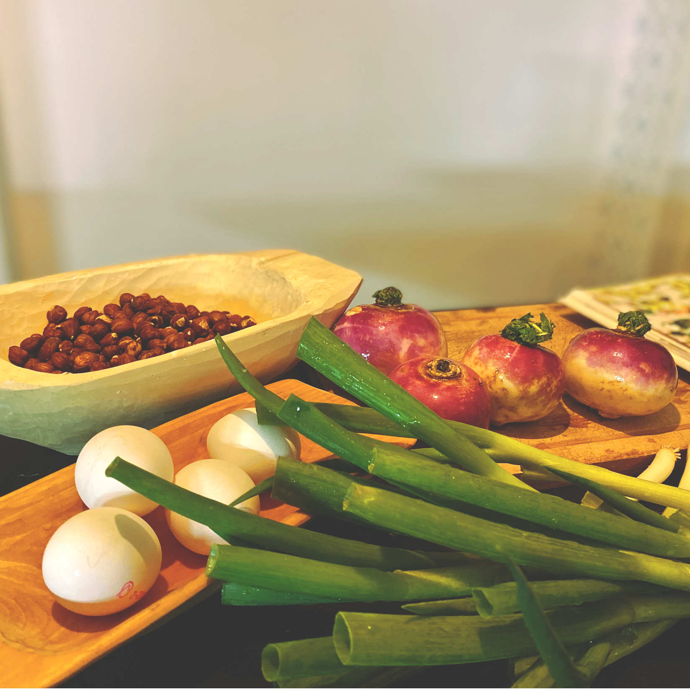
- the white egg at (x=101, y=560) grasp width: 4.8 cm
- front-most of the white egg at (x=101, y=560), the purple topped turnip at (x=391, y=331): the white egg
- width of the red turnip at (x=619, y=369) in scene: 7.4 cm
